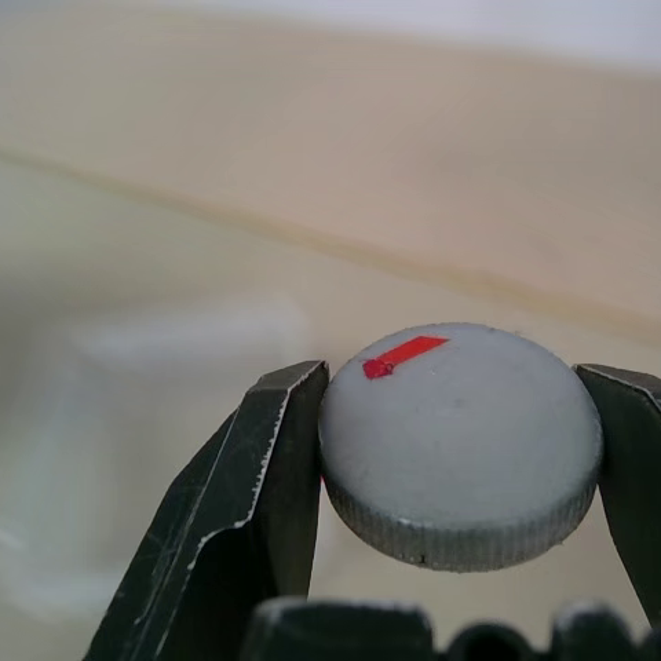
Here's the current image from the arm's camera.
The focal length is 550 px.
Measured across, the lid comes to 4.4 centimeters.
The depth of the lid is 8.4 centimeters.
